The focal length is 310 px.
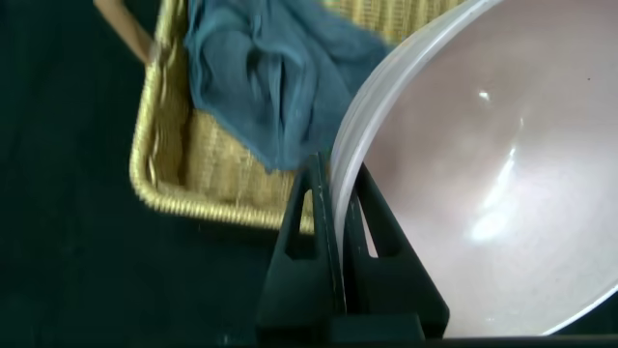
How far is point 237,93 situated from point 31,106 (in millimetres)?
181

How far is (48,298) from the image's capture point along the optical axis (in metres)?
0.23

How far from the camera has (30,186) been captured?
0.25 m

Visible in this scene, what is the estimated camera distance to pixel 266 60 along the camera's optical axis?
22.5cm

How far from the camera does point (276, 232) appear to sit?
256 millimetres

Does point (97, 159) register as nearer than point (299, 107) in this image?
No

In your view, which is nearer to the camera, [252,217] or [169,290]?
[252,217]

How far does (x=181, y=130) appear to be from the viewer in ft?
0.80

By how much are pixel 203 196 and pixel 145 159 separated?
2.29 inches

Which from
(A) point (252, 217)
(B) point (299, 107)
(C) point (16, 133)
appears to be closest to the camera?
(A) point (252, 217)

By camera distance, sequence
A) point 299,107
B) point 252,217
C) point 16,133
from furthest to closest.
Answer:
point 16,133 → point 299,107 → point 252,217

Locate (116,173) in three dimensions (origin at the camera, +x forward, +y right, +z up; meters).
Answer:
(0.254, -0.153, -0.001)

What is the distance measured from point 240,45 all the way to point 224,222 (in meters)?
0.14

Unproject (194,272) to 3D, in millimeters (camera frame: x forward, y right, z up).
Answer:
(247, -86, -79)

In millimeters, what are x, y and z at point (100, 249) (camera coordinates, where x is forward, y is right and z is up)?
(243, -159, -61)

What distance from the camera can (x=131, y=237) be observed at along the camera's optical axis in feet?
0.81

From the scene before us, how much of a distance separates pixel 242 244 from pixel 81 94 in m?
0.19

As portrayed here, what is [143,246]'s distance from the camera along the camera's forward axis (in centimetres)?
24.6

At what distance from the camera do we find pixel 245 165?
25.5 cm

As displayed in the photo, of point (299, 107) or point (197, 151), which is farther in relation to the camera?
point (197, 151)

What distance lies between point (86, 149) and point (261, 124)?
147 mm

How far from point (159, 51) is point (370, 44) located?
162 millimetres

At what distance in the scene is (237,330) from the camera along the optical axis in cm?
24.3
